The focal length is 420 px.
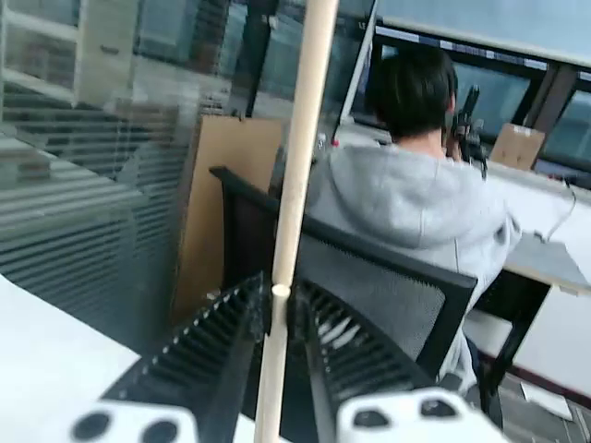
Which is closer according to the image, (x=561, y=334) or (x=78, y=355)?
(x=78, y=355)

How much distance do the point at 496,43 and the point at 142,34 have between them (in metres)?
1.676

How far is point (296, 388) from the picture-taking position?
2.590 feet

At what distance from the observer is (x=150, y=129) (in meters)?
1.057

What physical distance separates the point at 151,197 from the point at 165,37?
0.414 meters

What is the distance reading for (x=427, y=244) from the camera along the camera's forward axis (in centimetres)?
78.3

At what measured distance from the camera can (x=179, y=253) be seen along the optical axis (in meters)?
1.273

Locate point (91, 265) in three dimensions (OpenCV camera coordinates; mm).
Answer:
(-525, 108, 1037)

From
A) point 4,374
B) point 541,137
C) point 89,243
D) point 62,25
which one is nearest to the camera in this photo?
point 4,374

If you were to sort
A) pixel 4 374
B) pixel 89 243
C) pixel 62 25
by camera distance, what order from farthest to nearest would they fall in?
pixel 89 243, pixel 62 25, pixel 4 374

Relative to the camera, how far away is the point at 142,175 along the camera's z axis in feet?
3.573

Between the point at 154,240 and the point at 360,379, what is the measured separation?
120.9cm

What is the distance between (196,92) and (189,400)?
116.7 centimetres

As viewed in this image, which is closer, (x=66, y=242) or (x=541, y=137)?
(x=66, y=242)

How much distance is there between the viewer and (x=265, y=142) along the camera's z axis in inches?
58.08

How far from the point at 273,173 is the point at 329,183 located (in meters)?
0.749

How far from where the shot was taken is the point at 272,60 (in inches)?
55.25

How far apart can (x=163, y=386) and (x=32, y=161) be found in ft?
3.006

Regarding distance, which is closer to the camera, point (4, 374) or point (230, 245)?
point (4, 374)

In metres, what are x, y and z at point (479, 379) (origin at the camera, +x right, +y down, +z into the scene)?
(0.838, 0.752, 1.990)

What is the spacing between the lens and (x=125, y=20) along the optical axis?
0.885 meters

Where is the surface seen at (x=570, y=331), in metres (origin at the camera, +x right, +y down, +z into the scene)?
(1.253, 0.517, 1.963)

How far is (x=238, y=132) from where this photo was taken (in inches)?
51.77
